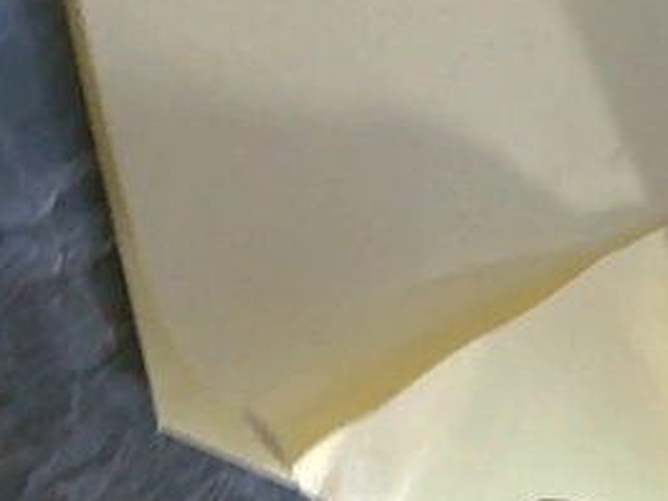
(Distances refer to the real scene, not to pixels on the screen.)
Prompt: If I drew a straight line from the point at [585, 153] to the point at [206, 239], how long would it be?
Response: Straight line: 57 millimeters.

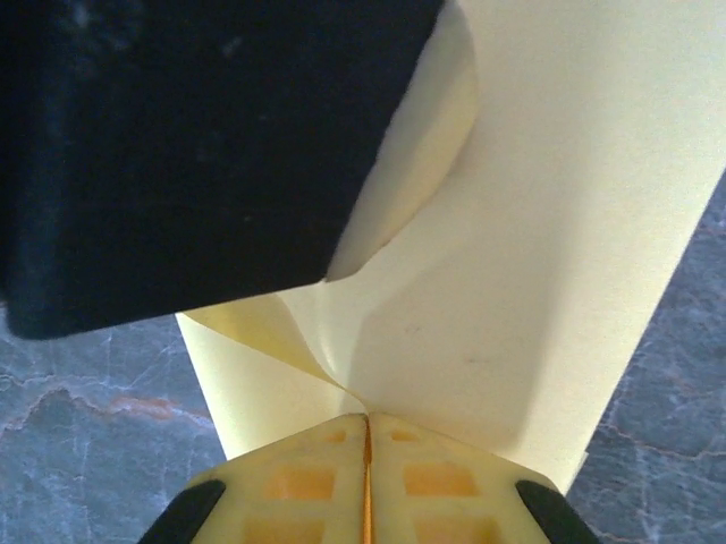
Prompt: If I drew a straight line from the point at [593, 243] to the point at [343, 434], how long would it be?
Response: Straight line: 59 millimeters.

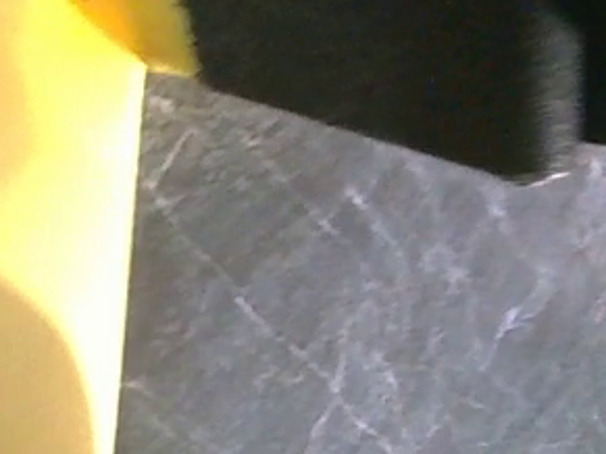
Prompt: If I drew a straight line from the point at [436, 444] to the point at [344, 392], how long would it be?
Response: Straight line: 24 millimeters.

